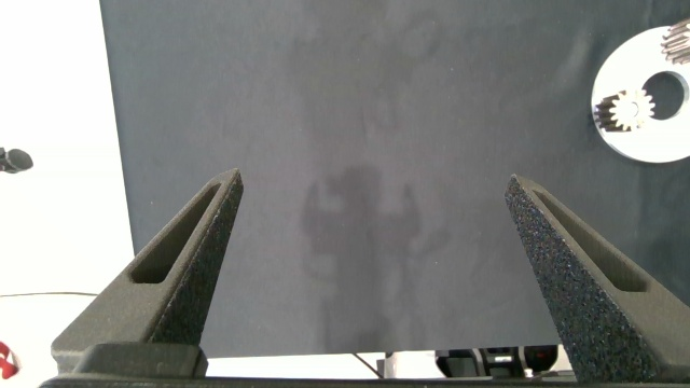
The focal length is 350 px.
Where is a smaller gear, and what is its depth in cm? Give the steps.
Pixel: (626, 108)
Opposite edges: (624, 91), (627, 130)
Apparent size = sqrt((627 - 624)**2 + (130 - 91)**2) = 39 px
True size ~ 4.2 cm
Distance from the camera = focal length * true size / apparent size = 350 * 4.2 / 39 = 37.7 cm
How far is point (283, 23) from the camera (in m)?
0.386
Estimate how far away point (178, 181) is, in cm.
40.5
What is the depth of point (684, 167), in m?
0.388
